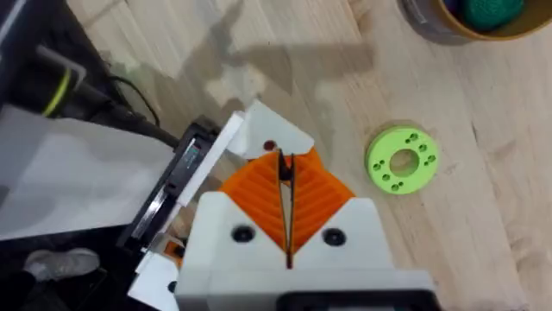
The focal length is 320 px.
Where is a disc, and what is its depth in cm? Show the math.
Position in the image: (401, 160)
Opposite edges: (377, 184), (427, 134)
Span in pixels = sqrt((427 - 377)**2 + (184 - 134)**2) = 71 px
Physical span ~ 8.5 cm
Distance from the camera = focal length * physical span / span in pixels = 320 * 8.5 / 71 = 38.3 cm
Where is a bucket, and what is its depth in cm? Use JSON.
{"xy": [470, 20], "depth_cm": 31.6}
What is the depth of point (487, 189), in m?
0.427
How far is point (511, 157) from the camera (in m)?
0.414
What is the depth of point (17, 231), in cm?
13.6
